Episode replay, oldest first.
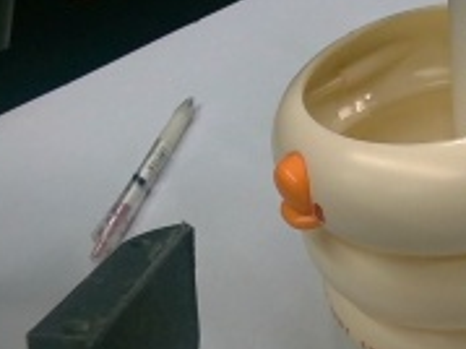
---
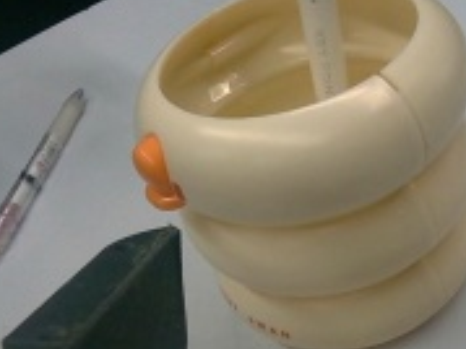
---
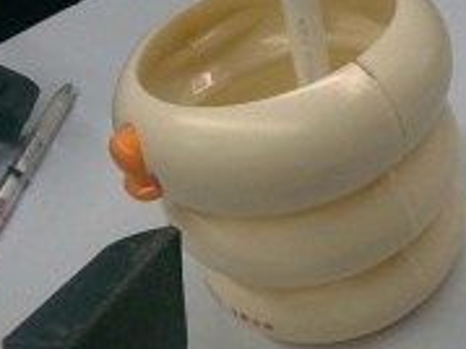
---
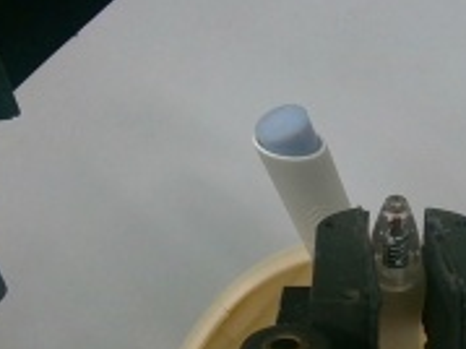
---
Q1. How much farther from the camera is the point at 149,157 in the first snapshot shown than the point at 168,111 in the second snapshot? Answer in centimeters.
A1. 20.0 centimeters.

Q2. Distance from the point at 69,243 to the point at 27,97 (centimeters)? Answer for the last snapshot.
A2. 15.1 centimeters.

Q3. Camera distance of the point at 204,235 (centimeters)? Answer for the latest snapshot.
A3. 29.4 centimeters.

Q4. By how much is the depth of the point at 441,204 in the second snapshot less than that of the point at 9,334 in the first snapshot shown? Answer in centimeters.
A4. 13.0 centimeters.

